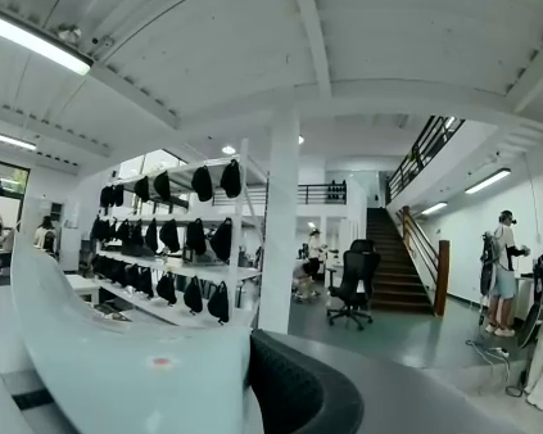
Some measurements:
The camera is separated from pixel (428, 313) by 8 feet.
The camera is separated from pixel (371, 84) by 5 feet.
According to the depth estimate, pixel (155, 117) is 6 feet from the camera.
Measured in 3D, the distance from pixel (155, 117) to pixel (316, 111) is 6 feet.
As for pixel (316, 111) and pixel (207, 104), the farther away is pixel (207, 104).
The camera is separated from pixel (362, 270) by 7 feet.
